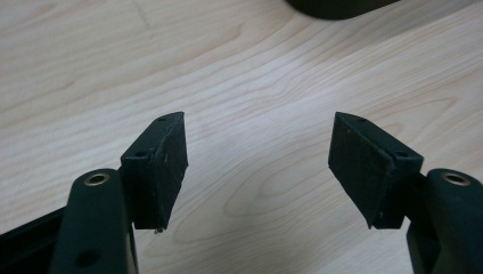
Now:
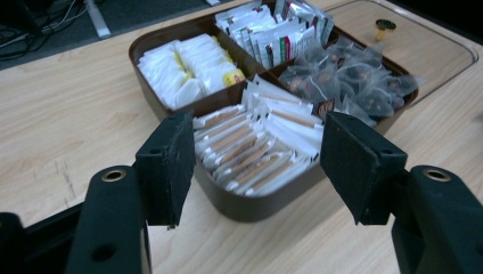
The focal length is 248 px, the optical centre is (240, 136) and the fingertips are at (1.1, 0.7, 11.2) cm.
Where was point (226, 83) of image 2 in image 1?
out of view
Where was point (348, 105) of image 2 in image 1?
out of view
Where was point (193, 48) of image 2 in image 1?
out of view
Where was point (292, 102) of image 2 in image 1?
out of view
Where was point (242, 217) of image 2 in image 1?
[320, 14]
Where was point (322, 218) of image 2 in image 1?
[414, 25]
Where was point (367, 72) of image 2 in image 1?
out of view
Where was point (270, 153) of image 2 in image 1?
out of view
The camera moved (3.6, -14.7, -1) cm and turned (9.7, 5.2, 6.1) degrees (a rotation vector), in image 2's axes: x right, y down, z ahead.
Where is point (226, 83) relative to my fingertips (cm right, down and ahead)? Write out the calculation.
Match in image 1: out of view, so can't triangulate
Depth ≈ 30.5 cm
Right of the camera = (x − centre x) × depth ÷ focal length = (226 − 240) × 30.5 ÷ 248 = -1.7 cm
Down from the camera = (y − centre y) × depth ÷ focal length = (83 − 136) × 30.5 ÷ 248 = -6.5 cm
Offset = (right, down, depth) − fingertips = (-1.7, -6.5, 30.5) − (1.1, 0.7, 11.2) = (-2.8, -7.2, 19.3) cm
Would closing now pinch that exact spot? no
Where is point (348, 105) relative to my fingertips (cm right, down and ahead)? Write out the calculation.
Match in image 1: out of view, so can't triangulate
Depth ≈ 25.0 cm
Right of the camera = (x − centre x) × depth ÷ focal length = (348 − 240) × 25.0 ÷ 248 = 10.9 cm
Down from the camera = (y − centre y) × depth ÷ focal length = (105 − 136) × 25.0 ÷ 248 = -3.1 cm
Offset = (right, down, depth) − fingertips = (10.9, -3.1, 25.0) − (1.1, 0.7, 11.2) = (9.8, -3.8, 13.8) cm
Would closing now pinch that exact spot? no
